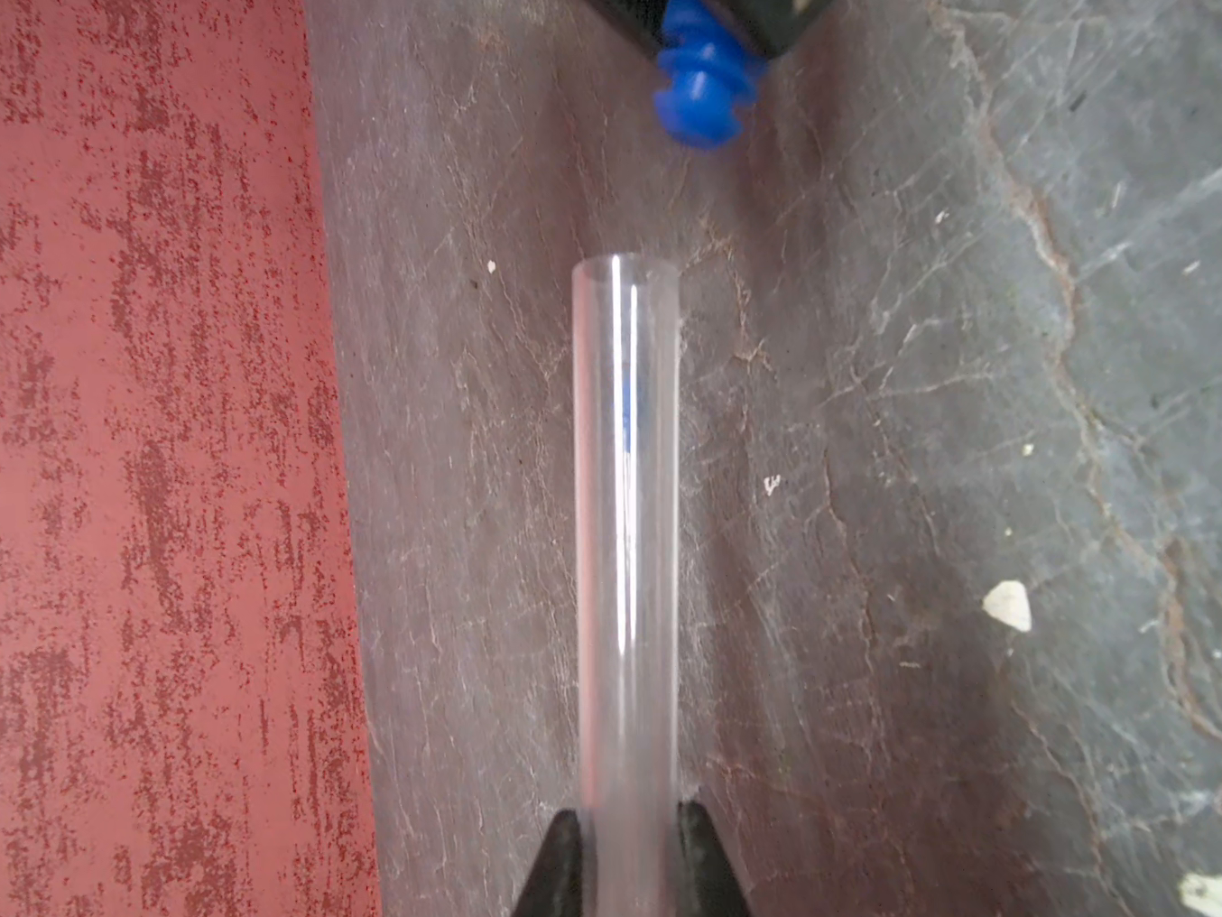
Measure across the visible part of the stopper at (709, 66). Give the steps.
True size: about 1.5 cm
Edge pixels: (658, 59), (760, 73)
Size in pixels = sqrt((760 - 658)^2 + (73 - 59)^2) = 103 px
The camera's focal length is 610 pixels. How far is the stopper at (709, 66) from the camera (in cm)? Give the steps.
Distance from the camera = focal length * true size / size in pixels = 610 * 1.5 / 103 = 8.9 cm
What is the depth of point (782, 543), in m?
0.159
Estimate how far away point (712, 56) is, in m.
0.083
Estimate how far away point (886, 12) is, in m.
0.132
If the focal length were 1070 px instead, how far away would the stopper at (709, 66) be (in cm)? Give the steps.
Distance from the camera = focal length * true size / size in pixels = 1070 * 1.5 / 103 = 15.6 cm
